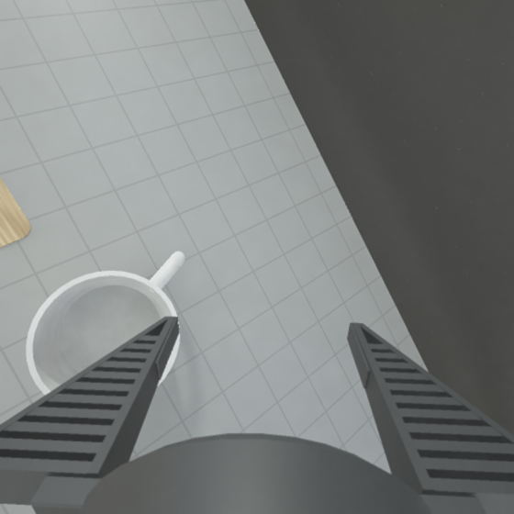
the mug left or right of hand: left
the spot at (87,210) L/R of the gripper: left
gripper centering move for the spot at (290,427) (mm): right by 28; down by 215
